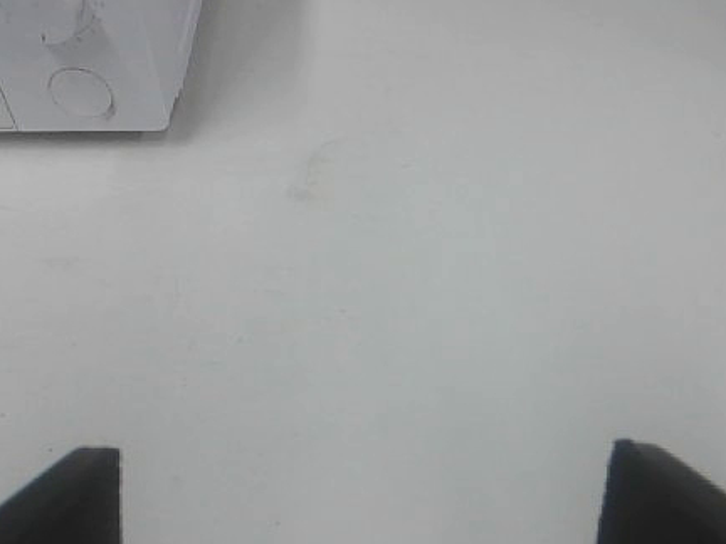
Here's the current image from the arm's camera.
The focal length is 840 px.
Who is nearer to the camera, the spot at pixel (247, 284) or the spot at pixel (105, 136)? spot at pixel (247, 284)
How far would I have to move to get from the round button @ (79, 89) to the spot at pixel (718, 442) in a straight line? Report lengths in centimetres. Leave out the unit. 39.2
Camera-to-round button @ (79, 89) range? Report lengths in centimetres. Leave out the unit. 49.3
